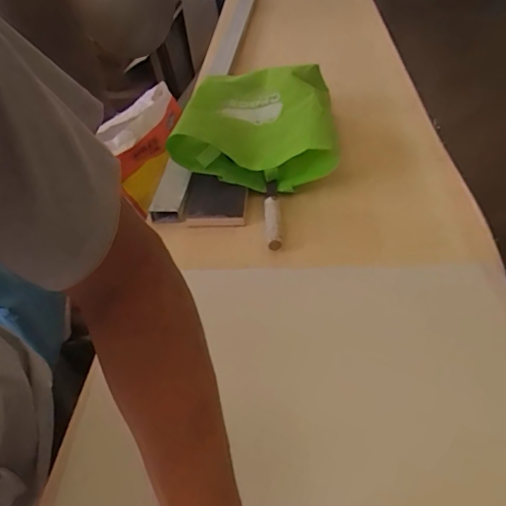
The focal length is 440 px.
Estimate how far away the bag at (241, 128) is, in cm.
87.0
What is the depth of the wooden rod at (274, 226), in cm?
70.4
